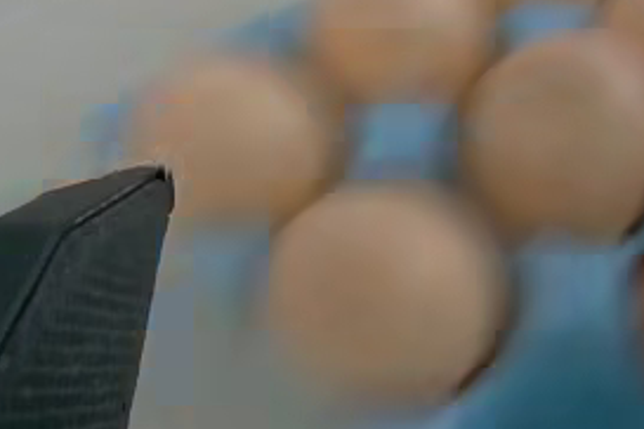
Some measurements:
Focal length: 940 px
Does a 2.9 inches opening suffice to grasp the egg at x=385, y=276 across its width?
yes
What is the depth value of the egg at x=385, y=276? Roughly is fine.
6 inches
